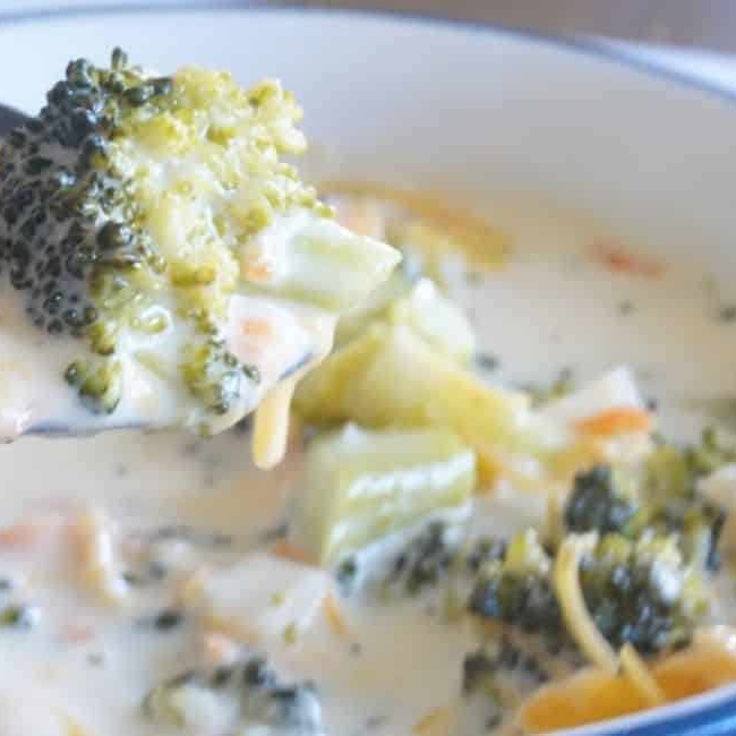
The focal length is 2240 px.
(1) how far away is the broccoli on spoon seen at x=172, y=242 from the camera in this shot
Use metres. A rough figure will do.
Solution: 0.25m
